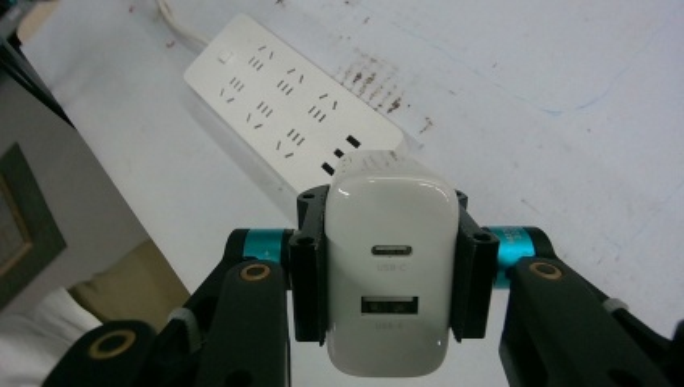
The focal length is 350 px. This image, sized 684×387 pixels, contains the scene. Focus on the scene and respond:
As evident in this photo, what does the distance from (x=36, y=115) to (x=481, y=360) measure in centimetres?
219.6

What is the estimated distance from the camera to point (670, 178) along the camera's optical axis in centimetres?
22.4

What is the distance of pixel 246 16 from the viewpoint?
1.086ft

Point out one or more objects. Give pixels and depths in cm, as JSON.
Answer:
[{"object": "strip", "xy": [283, 105], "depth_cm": 29.2}, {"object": "white USB charger", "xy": [389, 274], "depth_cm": 8.3}]

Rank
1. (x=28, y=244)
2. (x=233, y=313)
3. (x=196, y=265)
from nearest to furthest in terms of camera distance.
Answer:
(x=233, y=313) → (x=196, y=265) → (x=28, y=244)

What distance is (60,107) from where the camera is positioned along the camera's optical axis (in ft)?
1.383

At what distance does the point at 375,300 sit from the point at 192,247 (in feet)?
0.892

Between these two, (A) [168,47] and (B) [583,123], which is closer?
(B) [583,123]

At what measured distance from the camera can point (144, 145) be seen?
36.5 centimetres

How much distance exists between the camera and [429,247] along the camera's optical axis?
81mm

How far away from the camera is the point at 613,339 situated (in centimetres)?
5.3

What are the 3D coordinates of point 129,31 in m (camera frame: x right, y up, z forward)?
(-0.255, 0.195, 0.420)

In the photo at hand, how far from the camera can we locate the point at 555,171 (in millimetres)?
244

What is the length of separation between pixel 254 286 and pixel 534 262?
58 millimetres

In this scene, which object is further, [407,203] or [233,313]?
[407,203]

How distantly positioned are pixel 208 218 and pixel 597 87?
12.92 inches

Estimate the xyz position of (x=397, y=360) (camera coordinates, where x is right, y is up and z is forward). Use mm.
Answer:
(14, -42, 88)

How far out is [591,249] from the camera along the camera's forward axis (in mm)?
226
